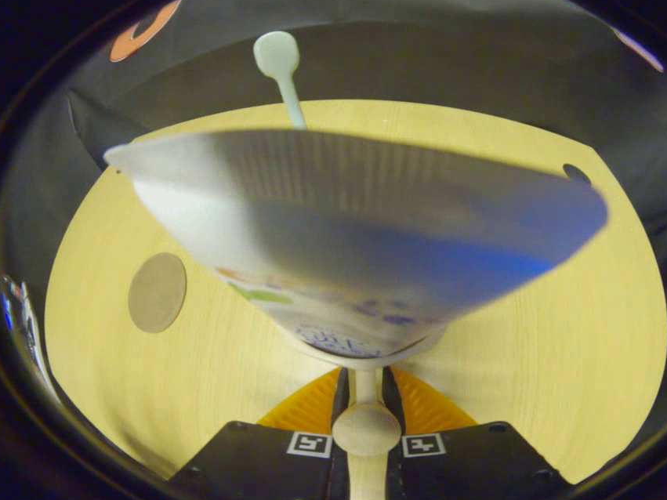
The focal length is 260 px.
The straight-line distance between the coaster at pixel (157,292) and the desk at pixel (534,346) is 33.7 cm.
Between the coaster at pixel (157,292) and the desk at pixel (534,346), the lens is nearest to the desk.
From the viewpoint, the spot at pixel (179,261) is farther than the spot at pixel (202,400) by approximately 6.5 cm.
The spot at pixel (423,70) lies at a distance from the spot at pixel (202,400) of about 52.1 cm.
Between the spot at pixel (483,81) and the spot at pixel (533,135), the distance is 12.5 cm.
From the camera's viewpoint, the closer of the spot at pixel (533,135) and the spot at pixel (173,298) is the spot at pixel (173,298).
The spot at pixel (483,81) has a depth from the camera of 24.8 cm.
